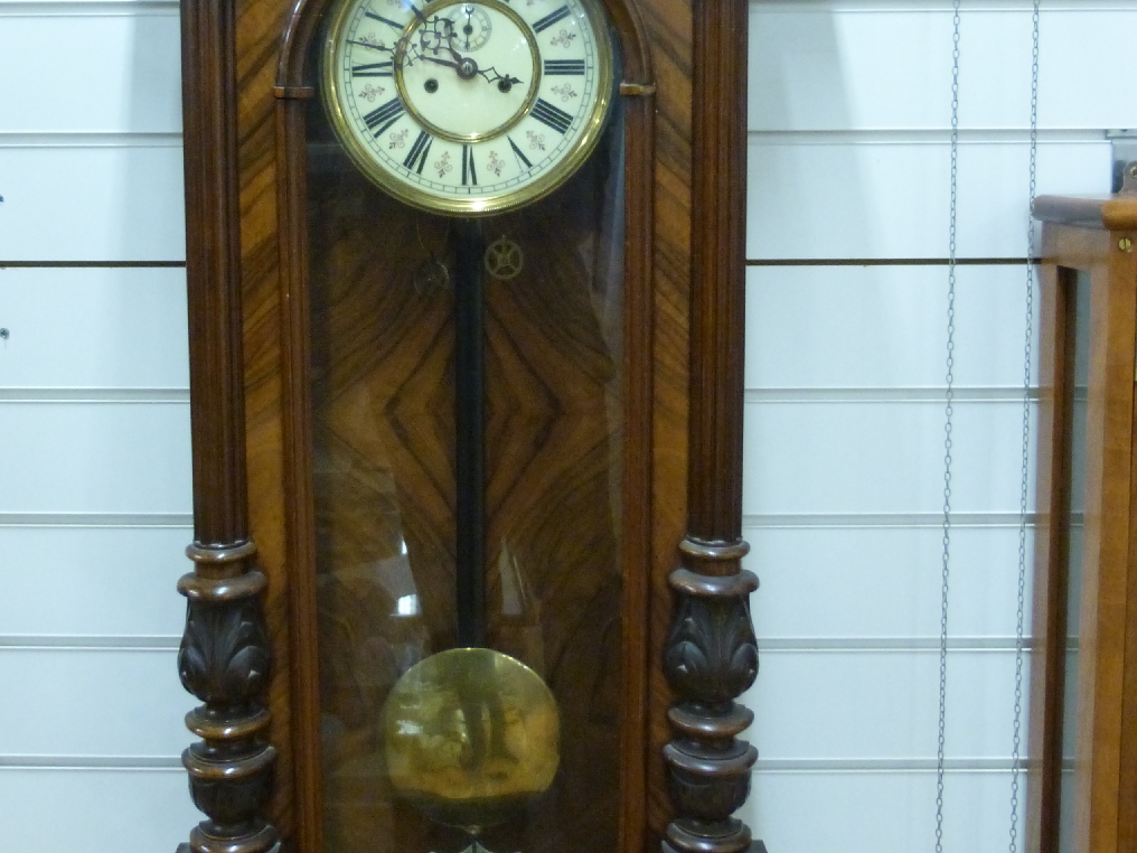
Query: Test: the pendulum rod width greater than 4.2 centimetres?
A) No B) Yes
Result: A
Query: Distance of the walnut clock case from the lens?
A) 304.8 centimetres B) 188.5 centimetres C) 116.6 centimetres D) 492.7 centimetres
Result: C
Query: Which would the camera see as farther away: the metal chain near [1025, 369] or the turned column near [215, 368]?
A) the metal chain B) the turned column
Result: A
